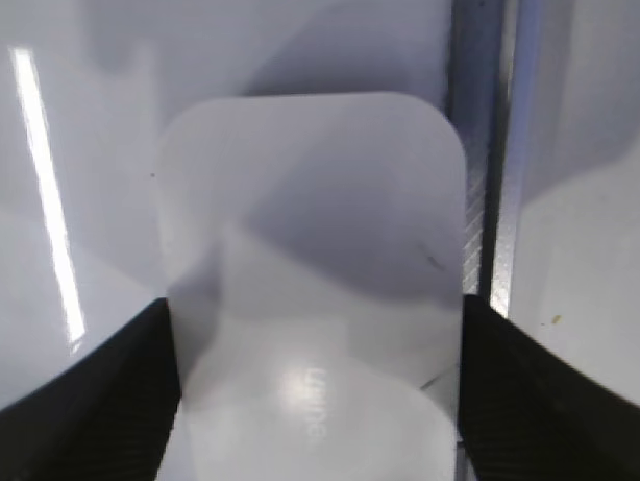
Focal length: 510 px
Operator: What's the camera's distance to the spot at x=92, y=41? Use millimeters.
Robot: ~124 mm
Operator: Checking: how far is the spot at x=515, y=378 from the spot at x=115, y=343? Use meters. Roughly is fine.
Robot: ~0.07 m
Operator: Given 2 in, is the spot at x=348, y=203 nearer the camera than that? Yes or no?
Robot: no
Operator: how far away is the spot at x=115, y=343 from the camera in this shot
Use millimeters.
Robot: ~95 mm
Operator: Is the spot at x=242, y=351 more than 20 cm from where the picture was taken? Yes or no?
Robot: no
